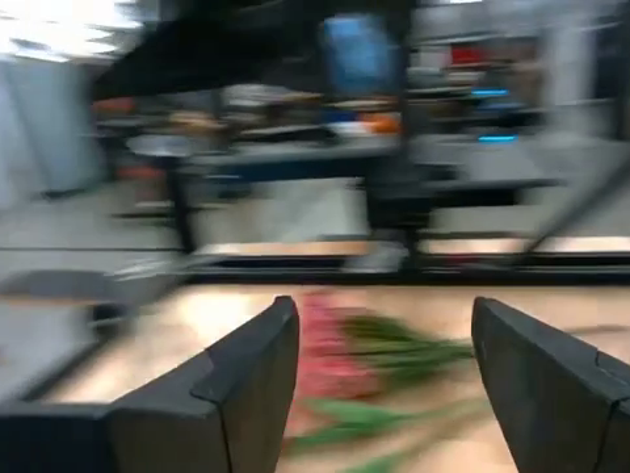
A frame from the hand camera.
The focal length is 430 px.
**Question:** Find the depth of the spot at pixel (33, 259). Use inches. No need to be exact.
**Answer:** 140in or so.

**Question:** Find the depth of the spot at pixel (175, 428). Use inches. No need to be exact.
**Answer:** 2in or so.

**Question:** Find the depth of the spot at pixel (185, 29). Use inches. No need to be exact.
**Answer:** 9in or so.

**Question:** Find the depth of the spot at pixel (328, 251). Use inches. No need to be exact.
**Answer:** 30in or so.

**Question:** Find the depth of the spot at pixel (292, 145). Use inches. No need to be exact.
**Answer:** 41in or so.

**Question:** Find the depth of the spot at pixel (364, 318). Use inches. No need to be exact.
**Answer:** 19in or so.

